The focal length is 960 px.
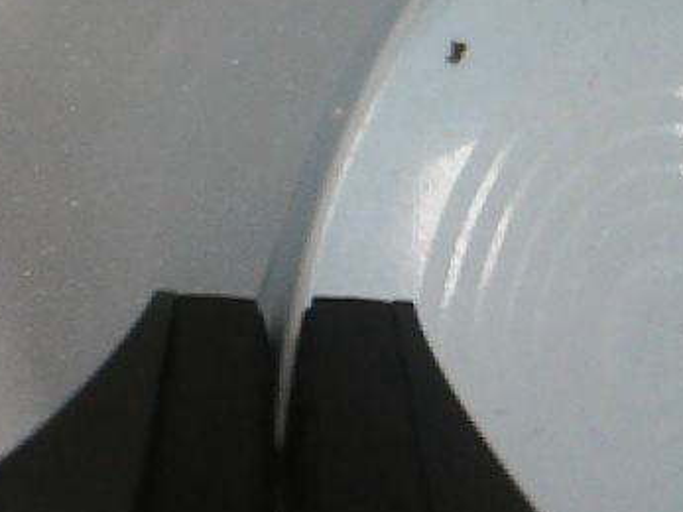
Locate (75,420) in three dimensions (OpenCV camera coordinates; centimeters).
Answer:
(-2.4, 1.5, 8.8)

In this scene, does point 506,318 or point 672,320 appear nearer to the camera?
point 506,318

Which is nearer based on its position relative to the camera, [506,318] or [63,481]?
[63,481]

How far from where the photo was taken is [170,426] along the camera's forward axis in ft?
0.299

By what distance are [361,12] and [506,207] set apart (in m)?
0.046

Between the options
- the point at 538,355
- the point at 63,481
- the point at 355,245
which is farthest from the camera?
the point at 538,355

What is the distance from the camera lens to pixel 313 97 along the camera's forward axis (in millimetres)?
173

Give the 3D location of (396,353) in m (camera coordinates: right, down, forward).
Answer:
(0.006, 0.010, 0.107)

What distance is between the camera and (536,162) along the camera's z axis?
163 millimetres

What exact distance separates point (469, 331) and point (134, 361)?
0.245 ft

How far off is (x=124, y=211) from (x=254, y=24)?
0.040 m

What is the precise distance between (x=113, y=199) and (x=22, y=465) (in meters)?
0.084

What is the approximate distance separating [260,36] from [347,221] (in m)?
0.042

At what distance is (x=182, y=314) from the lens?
0.111 metres

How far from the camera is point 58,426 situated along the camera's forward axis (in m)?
0.086

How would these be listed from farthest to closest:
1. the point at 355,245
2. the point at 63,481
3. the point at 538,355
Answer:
1. the point at 538,355
2. the point at 355,245
3. the point at 63,481

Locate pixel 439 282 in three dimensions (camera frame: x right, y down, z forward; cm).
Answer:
(1.6, 0.4, 15.7)

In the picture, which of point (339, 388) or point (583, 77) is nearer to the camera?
point (339, 388)

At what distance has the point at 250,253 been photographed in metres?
0.171

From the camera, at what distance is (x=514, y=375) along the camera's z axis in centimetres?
16.8

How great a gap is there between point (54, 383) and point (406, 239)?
0.205 feet

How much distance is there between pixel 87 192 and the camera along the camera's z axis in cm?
15.8

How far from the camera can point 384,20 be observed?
0.176 m
